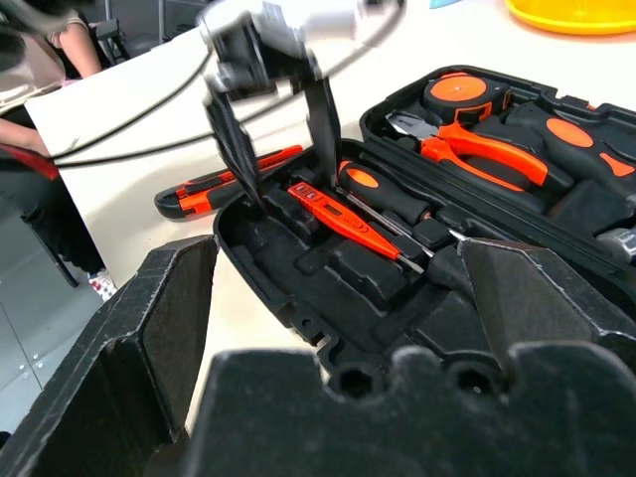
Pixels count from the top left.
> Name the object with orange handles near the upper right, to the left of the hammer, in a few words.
a pair of pliers
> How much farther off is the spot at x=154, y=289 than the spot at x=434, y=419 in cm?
2.3
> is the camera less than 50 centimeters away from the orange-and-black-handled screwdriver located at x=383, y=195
yes
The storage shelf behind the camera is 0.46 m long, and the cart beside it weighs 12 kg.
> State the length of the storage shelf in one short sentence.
The storage shelf is 0.46 m long.
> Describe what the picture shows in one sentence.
An open black tool case holding orange-and-black hand tools lies on a pale table, with black gripper parts in the foreground and another robotic gripper reaching in from above.
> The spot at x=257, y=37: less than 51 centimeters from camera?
yes
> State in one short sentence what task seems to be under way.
A robot seems to be handling or putting away hand tools in a toolbox.
